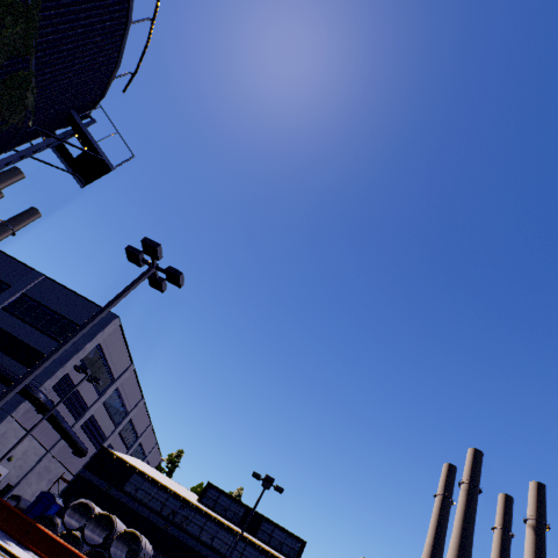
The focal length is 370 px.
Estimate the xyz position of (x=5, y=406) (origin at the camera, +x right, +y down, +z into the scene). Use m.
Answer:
(-18.63, 8.87, 25.33)

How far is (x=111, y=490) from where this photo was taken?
30828 mm

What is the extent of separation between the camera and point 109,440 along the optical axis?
39.8 meters

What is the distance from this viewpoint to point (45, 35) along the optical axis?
9275 millimetres

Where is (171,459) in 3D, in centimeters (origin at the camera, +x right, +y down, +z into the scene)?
(-1701, 2895, 5703)

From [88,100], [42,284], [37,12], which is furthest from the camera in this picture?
[42,284]

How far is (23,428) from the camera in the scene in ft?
88.4

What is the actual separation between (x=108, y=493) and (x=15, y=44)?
33.2 meters

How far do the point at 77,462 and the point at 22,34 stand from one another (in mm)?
38819

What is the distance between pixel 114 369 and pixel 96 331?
6.37 meters

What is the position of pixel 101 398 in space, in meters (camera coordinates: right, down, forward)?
(-16.64, 11.46, 34.67)

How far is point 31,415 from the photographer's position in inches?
1075

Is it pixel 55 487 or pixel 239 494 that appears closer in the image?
pixel 55 487

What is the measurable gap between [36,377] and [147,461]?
34545mm

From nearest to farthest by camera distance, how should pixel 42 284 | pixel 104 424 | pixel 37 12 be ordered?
pixel 37 12, pixel 42 284, pixel 104 424

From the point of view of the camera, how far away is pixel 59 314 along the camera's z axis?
31.1 m

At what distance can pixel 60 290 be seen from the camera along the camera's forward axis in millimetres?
32774

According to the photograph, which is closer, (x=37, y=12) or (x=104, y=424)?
(x=37, y=12)

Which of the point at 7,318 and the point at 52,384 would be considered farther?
the point at 7,318

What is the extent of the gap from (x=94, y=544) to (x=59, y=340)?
48.7 ft

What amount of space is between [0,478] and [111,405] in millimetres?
11266

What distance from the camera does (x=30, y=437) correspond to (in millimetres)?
28221

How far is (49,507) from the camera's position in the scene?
2640 cm
